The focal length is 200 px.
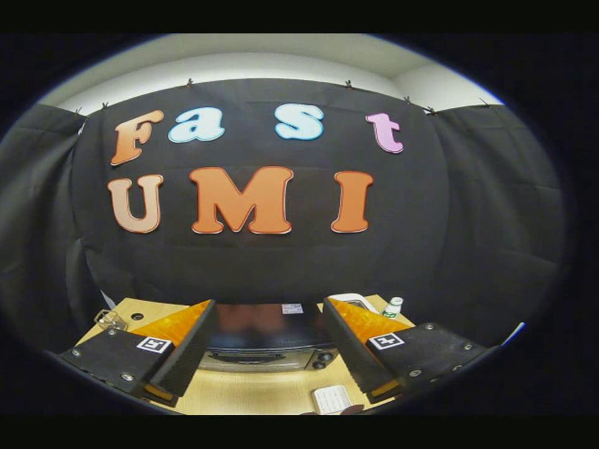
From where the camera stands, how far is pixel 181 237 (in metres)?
0.649

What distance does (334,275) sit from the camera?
79.6 cm

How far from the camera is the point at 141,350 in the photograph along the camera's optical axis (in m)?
0.050

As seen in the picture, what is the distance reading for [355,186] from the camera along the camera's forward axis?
0.726 m

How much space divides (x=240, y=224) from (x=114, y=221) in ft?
1.802

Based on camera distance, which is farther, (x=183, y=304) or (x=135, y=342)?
(x=183, y=304)

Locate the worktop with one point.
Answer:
[251, 393]

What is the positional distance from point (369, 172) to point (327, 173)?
0.176 m

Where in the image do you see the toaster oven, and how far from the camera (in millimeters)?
(264, 343), 347 millimeters

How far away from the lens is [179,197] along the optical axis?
24.16 inches

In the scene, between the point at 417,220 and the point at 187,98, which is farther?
the point at 417,220

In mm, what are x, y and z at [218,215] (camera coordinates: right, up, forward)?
(-275, 37, 654)

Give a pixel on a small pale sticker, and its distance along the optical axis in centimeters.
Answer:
(291, 308), 49.3 centimeters

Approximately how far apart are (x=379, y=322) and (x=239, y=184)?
631 mm

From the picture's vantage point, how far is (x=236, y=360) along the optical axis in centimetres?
30.7

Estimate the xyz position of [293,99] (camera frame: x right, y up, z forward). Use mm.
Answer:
(-1, 522, 611)

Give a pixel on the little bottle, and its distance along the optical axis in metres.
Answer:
[392, 307], 0.535 metres

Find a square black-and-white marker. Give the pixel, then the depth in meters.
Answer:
(387, 340), 0.075 meters

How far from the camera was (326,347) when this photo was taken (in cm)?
34.5

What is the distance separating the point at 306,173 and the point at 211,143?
345mm

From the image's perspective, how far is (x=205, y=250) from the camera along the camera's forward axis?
0.675 m

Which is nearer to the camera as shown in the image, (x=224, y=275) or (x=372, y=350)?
(x=372, y=350)
